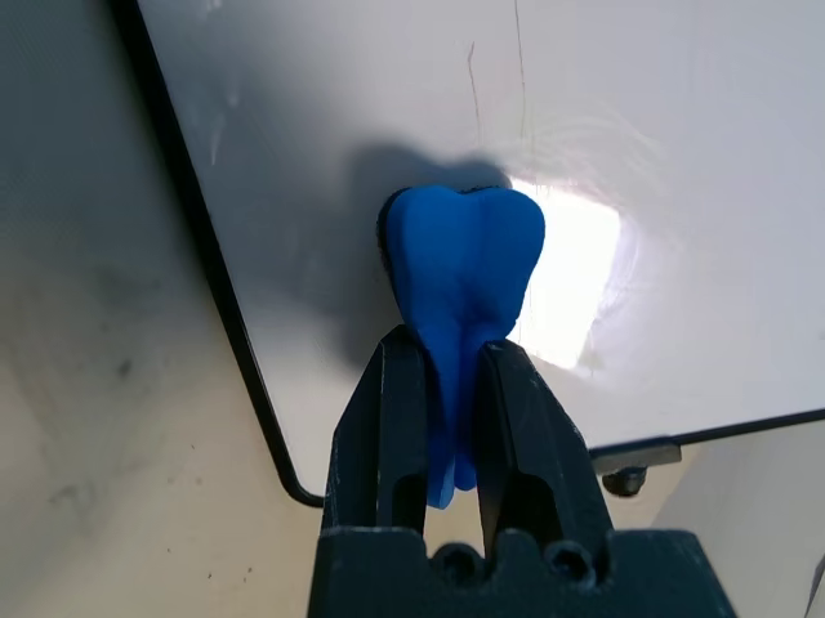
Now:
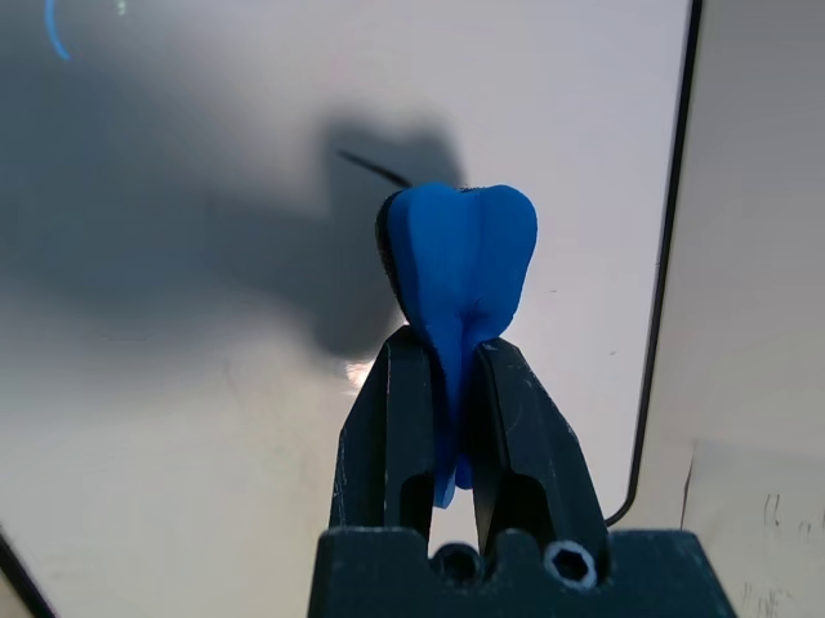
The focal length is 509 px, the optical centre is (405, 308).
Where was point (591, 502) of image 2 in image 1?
on the gripper
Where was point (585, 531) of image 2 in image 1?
on the gripper
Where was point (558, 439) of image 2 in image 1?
on the gripper
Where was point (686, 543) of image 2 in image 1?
on the gripper
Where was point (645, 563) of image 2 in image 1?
on the gripper
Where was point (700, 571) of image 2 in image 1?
on the gripper
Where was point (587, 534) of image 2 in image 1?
on the gripper
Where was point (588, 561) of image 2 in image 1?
on the gripper
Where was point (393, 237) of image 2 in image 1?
on the gripper
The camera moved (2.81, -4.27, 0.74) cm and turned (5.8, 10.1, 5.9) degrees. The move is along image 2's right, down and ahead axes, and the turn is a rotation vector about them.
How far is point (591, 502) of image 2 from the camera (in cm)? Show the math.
In image 1: it moves with the camera, so can't triangulate
Estimated depth ≈ 7.4 cm
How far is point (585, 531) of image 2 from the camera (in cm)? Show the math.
In image 1: it moves with the camera, so can't triangulate
Estimated depth ≈ 7.0 cm
